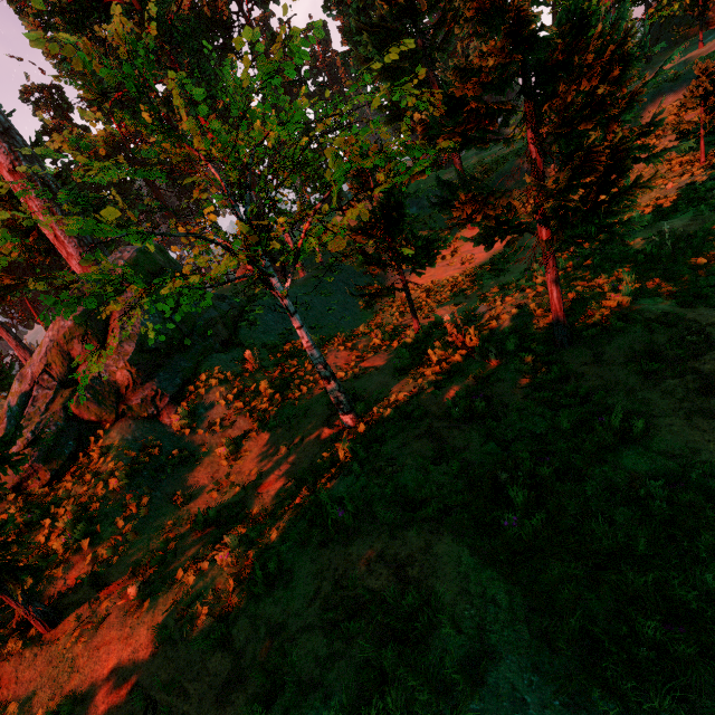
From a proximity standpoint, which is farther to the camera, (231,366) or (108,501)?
(231,366)

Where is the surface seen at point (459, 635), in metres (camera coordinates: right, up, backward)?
(0.90, -2.44, -3.14)

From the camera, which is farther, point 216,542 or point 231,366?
point 231,366

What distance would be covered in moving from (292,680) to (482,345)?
660 centimetres

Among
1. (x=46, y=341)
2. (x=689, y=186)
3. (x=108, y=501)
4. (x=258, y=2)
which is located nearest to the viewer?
(x=108, y=501)

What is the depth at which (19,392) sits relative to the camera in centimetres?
1068

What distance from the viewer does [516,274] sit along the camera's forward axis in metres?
15.2

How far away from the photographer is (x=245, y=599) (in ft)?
15.8

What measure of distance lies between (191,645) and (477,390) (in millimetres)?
5687

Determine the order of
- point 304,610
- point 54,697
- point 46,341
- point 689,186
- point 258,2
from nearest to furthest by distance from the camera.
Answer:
point 304,610 → point 54,697 → point 46,341 → point 689,186 → point 258,2

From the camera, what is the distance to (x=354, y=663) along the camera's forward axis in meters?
3.49

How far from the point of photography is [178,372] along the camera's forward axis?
36.5ft

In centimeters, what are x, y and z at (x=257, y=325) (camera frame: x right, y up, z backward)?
(-408, 130, -1458)

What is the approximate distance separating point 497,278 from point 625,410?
11.6 metres

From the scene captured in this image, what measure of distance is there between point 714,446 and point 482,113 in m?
4.95

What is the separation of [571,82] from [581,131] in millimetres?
635

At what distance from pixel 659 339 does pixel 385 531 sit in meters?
5.30

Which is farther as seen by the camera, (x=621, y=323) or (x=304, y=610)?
(x=621, y=323)

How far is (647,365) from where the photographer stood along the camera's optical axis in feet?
17.8

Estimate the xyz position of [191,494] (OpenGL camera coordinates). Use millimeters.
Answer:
(-3854, -3179, -8305)

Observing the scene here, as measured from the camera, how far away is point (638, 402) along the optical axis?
513 centimetres

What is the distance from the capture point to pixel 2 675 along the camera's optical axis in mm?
5395

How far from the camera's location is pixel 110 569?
657 cm
